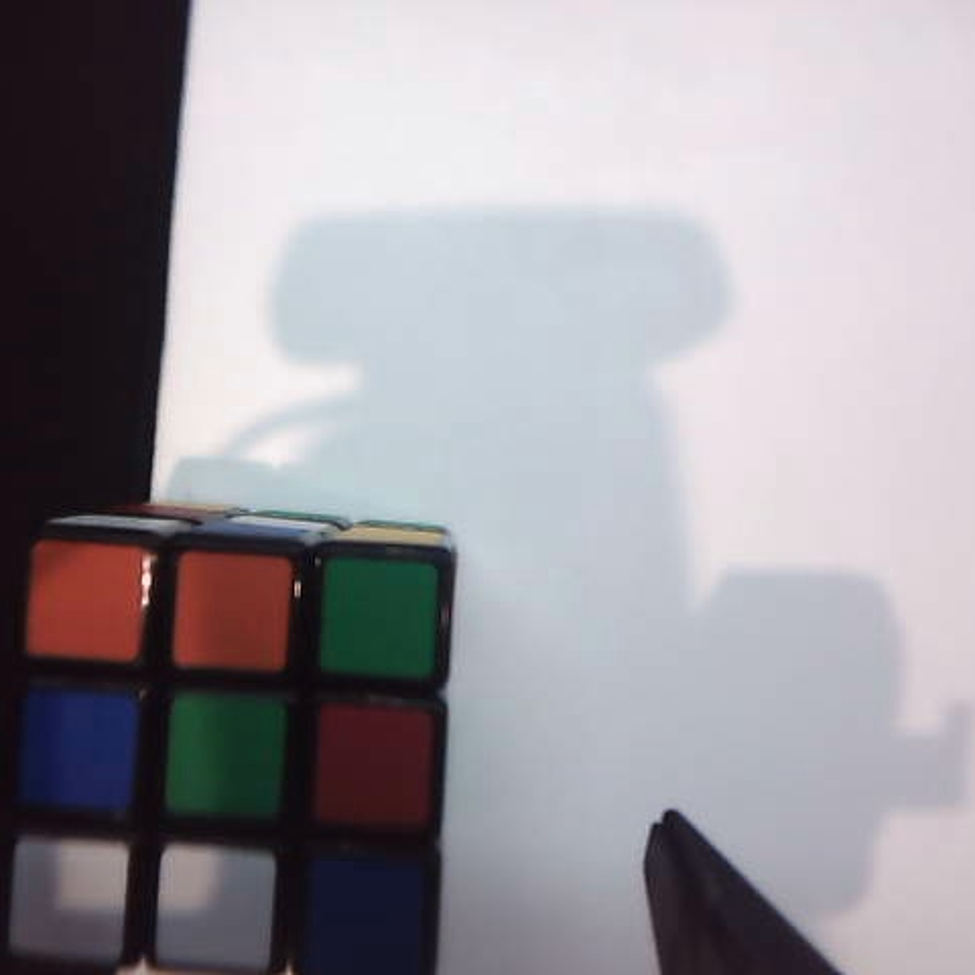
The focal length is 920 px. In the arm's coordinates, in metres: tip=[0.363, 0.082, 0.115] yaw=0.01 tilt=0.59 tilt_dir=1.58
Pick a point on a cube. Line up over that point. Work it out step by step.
Cube: pixel (226, 770)
Where the gripper would land: (329, 783)
Gap right in the picture: about -0.013 m
Gap up in the picture: about 0.001 m
Picture right, in the arm's axes = (cos(yaw), sin(yaw)) = (cos(0.01), sin(0.01)) = (1.000, 0.010)
Picture up, in the arm's axes = (-sin(yaw), cos(yaw)) = (-0.010, 1.000)
Move = gap right * picture right + gap up * picture up = -0.013 * (1.000, 0.010) + 0.001 * (-0.010, 1.000) = (-0.013, 0.001) m
Goal = tip + move = (0.363, 0.082) + (-0.013, 0.001) = (0.350, 0.083) m
Length of the move = sqrt((-0.013)^2 + 0.001^2) = 0.013 m
Lined up already (within 0.02 m)? 0.013 < 0.02, so yes
